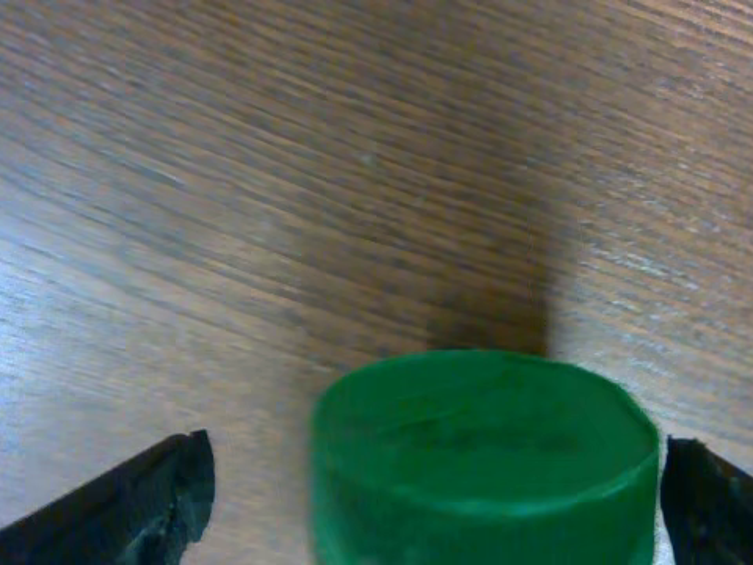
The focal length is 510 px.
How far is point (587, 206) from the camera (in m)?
0.129
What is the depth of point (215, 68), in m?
0.123
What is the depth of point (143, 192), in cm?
12.9
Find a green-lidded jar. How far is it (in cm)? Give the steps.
Pixel: (487, 449)
Edge pixels: (314, 457), (658, 457)
Apparent size = 658 - 314 = 344 px
Real size ≈ 6.4 cm
Distance from the camera = focal length × real size / apparent size = 510 × 6.4 / 344 = 9.5 cm
